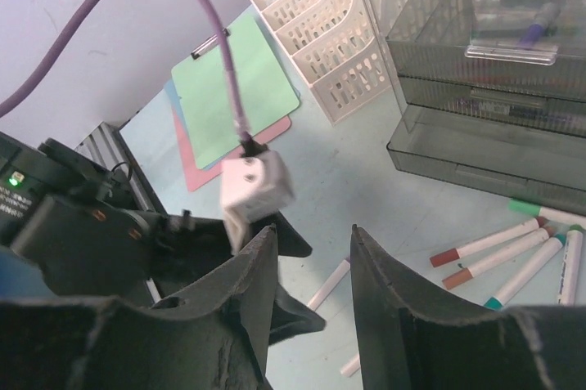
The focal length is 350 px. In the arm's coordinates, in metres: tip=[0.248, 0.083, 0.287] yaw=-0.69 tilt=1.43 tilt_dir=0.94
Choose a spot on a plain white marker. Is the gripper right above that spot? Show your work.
Plain white marker: at (575, 236)
Where the gripper would land: (416, 331)
Gap right in the picture ≈ 0.167 m
Gap up in the picture ≈ 0.074 m
Picture right, in the arm's axes = (cos(yaw), sin(yaw)) = (cos(-0.69), sin(-0.69)) = (0.771, -0.637)
Picture up, in the arm's axes = (-sin(yaw), cos(yaw)) = (0.637, 0.771)
Move = gap right · picture right + gap up · picture up = 0.167 · (0.771, -0.637) + 0.074 · (0.637, 0.771) = (0.176, -0.049) m
Goal = tip + move = (0.248, 0.083) + (0.176, -0.049) = (0.424, 0.034) m
Distance to move = √(0.176² + (-0.049)²) = 0.183 m
Lined up (within 0.02 m)? 0.183 ≥ 0.02, so no
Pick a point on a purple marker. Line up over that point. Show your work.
Purple marker: at (542, 17)
Where the gripper would land: (416, 331)
Gap right in the picture ≈ 0.176 m
Gap up in the picture ≈ 0.253 m
Picture right, in the arm's axes = (cos(yaw), sin(yaw)) = (cos(-0.69), sin(-0.69)) = (0.771, -0.637)
Picture up, in the arm's axes = (-sin(yaw), cos(yaw)) = (0.637, 0.771)
Move = gap right · picture right + gap up · picture up = 0.176 · (0.771, -0.637) + 0.253 · (0.637, 0.771) = (0.297, 0.083) m
Goal = tip + move = (0.248, 0.083) + (0.297, 0.083) = (0.545, 0.166) m
Distance to move = √(0.297² + 0.083²) = 0.308 m
Lined up to begin with (within 0.02 m)? 0.308 ≥ 0.02, so no
